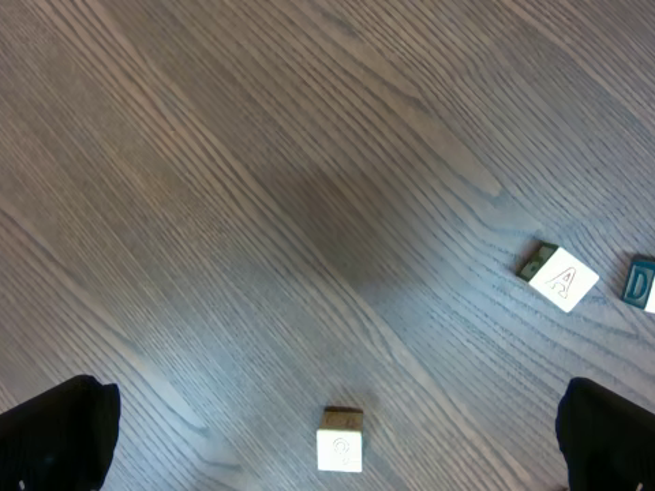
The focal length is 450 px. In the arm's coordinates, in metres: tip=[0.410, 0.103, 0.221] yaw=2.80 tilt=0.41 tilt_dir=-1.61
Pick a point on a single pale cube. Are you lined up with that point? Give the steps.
Single pale cube: pixel (340, 439)
Where the gripper would land: (359, 274)
Offset right in the picture ≈ -0.010 m
Offset up in the picture ≈ -0.112 m
Picture right, in the arm's axes = (cos(yaw), sin(yaw)) = (cos(2.80), sin(2.80)) = (-0.942, 0.335)
Picture up, in the arm's axes = (-sin(yaw), cos(yaw)) = (-0.335, -0.942)
Move = offset right × picture right + offset up × picture up = -0.010 × (-0.942, 0.335) + (-0.112) × (-0.335, -0.942) = (0.047, 0.102) m
Target = tip + move = (0.410, 0.103) + (0.047, 0.102) = (0.457, 0.205) m
Distance to move = √(0.047² + 0.102²) = 0.112 m
Lined up (within 0.02 m)? 0.112 ≥ 0.02, so no
